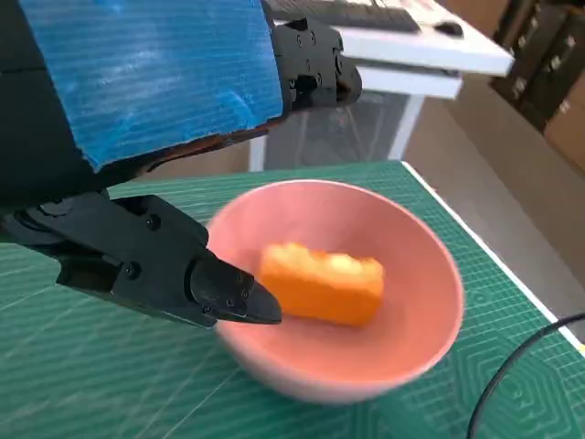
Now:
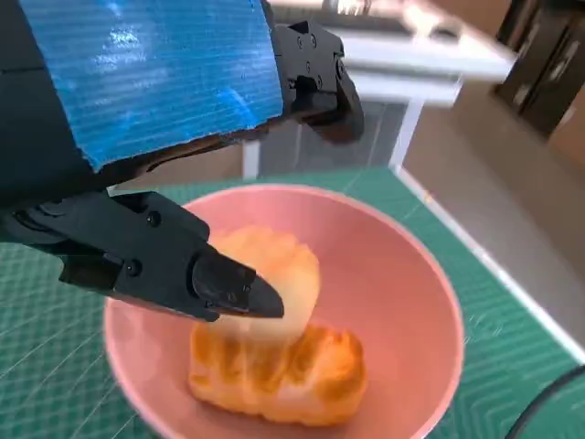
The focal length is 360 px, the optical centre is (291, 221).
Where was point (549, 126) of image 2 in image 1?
[544, 120]
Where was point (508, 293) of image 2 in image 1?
[499, 272]
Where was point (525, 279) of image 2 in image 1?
[514, 266]
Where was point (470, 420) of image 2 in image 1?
[465, 367]
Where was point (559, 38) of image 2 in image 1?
[557, 34]
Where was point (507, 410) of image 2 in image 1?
[494, 361]
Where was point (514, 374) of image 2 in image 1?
[500, 335]
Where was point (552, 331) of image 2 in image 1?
[533, 303]
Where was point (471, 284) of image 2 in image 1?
[467, 264]
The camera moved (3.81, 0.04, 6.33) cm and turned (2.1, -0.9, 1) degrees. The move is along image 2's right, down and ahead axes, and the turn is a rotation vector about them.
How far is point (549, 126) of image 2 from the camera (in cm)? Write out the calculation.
Same point in image 1: (544, 120)
Lens distortion: small
Without the rotation = (544, 120) rotated by (-2.1, 0.9, -1) degrees = (548, 129)
Parallax in y = 129 - 126 = 3 px, too small to triangulate
Estimated depth ≈ 217.3 cm
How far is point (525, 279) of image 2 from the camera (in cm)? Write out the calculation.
Same point in image 1: (514, 266)
Lens distortion: small
Without the rotation = (514, 266) rotated by (-2.1, 0.9, -1) degrees = (524, 276)
Parallax in y = 276 - 279 = -3 px, too small to triangulate
Estimated depth ≈ 135.5 cm
